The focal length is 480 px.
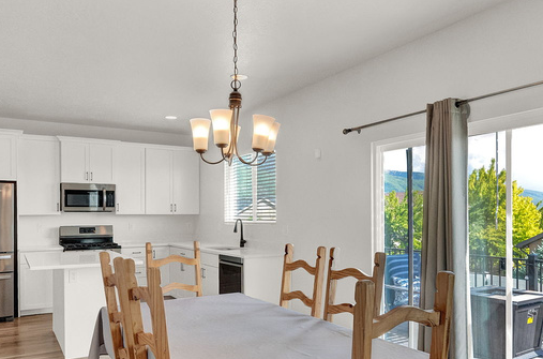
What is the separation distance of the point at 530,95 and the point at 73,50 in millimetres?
3325

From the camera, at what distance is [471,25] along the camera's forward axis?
3.30m

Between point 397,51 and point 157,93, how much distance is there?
8.42ft

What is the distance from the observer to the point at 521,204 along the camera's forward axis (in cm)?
305

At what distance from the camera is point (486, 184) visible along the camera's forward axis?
10.7ft

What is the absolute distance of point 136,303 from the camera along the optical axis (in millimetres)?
1772

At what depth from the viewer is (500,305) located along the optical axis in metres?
3.11

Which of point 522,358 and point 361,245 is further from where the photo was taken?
point 361,245

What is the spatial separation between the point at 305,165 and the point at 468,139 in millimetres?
1832

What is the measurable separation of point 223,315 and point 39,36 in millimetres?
2555

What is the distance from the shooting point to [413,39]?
12.1ft

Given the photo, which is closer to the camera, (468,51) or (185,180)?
(468,51)

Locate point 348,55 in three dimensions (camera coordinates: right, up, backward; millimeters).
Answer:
(631, 995, -4032)

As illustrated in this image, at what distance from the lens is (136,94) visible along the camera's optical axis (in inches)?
206

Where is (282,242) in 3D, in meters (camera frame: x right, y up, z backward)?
(0.12, -0.71, -5.17)

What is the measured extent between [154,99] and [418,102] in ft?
9.80

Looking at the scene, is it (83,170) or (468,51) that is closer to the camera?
(468,51)

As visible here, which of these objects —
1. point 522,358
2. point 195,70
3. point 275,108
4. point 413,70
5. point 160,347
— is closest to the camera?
point 160,347

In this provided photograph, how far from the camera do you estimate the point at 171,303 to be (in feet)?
9.10

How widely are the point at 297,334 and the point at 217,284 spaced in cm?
320

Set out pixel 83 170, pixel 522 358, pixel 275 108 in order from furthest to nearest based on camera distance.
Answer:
pixel 83 170
pixel 275 108
pixel 522 358

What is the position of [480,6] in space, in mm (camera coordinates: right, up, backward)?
(1326, 1076, -3165)

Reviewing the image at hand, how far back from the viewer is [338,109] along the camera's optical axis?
447cm
